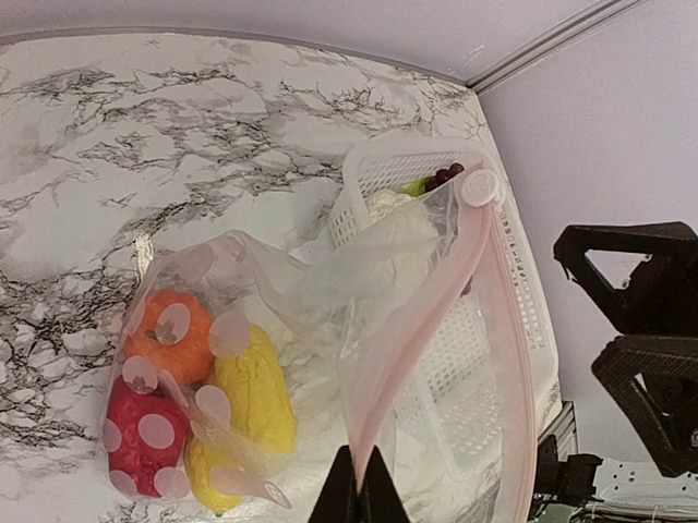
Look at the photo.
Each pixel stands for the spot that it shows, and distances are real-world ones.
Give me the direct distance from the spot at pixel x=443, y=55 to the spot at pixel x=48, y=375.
Close to 73.5 cm.
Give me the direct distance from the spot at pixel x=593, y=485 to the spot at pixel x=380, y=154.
Close to 57.6 cm.
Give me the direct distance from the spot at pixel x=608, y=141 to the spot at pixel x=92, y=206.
Close to 77.4 cm.
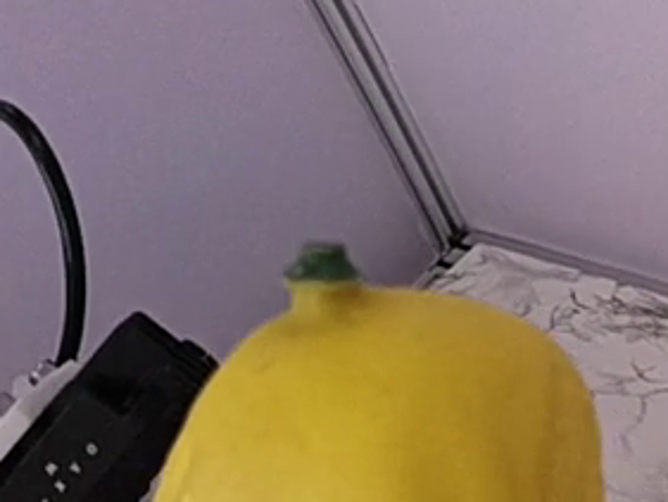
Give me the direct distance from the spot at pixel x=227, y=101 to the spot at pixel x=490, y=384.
Close to 70.8 cm.
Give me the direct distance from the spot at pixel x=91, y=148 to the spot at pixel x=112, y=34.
Close to 10.0 cm.
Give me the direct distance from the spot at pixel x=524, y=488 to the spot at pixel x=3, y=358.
Close to 67.3 cm.
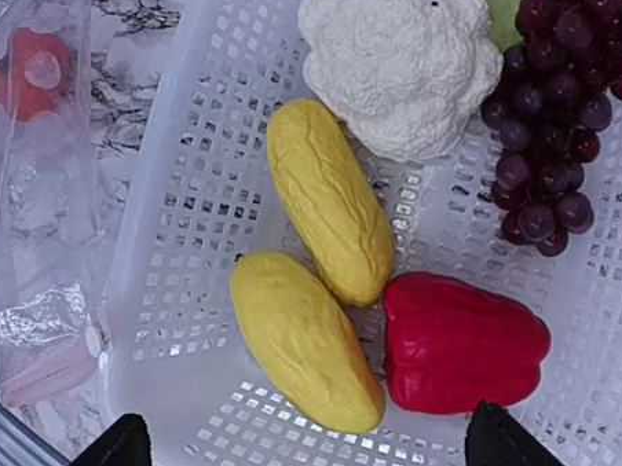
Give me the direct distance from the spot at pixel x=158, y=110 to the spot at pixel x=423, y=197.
Close to 16.0 cm.
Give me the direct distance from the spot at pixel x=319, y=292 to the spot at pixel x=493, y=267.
Close to 11.0 cm.
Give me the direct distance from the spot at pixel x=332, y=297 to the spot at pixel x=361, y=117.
Close to 9.7 cm.
